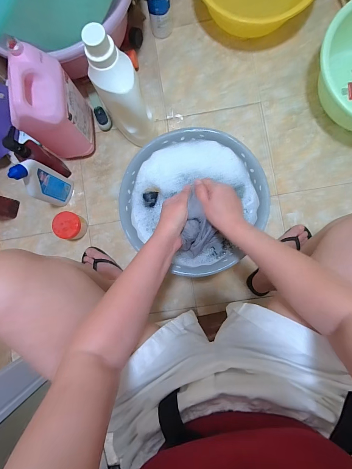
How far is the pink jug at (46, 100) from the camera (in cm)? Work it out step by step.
Endpoints: (11, 40), (91, 154)
True size ≈ 32.7 cm
Apparent size = √((91 - 11)² + (154 - 40)²) = 139 px
Focal length ≈ 240 px
Distance from the camera = focal length × true size / apparent size = 240 × 32.7 / 139 = 56.5 cm
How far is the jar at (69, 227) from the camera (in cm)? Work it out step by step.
Endpoints: (51, 225), (87, 225)
True size ≈ 9.7 cm
Apparent size = 87 - 51 = 36 px
Distance from the camera = focal length × true size / apparent size = 240 × 9.7 / 36 = 64.7 cm
